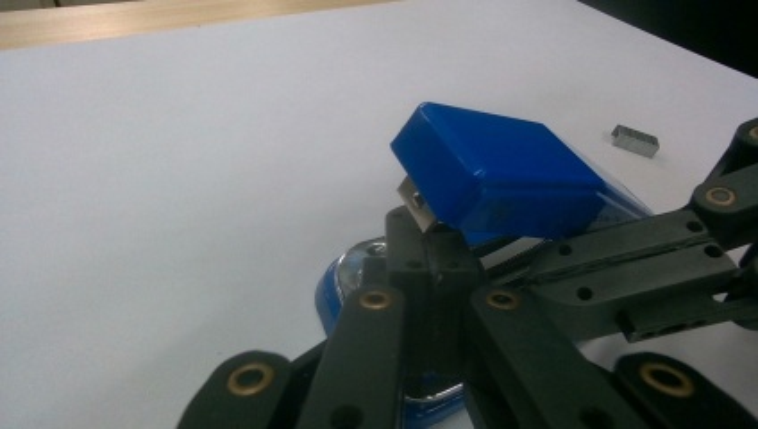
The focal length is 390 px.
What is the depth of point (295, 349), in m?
0.117
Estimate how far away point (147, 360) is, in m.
0.109
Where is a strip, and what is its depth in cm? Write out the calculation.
Position in the image: (635, 140)
Endpoints: (611, 133), (658, 150)
Apparent size = sqrt((658 - 611)^2 + (150 - 133)^2) = 50 px
True size: about 2.8 cm
Depth = focal length * true size / apparent size = 390 * 2.8 / 50 = 21.8 cm
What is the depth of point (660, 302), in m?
0.081
